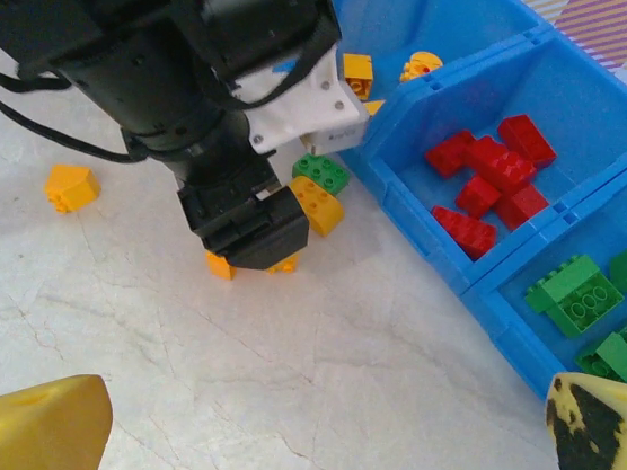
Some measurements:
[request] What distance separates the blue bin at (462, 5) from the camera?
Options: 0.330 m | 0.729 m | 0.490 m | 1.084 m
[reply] 0.490 m
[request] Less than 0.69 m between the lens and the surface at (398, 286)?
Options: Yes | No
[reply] Yes
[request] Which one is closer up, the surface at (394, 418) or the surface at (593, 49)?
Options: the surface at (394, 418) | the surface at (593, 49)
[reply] the surface at (394, 418)
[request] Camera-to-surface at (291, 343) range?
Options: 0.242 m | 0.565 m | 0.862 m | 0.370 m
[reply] 0.370 m
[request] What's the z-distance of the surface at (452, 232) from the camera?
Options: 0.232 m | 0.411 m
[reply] 0.411 m
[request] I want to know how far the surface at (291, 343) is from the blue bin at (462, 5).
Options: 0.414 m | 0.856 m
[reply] 0.414 m
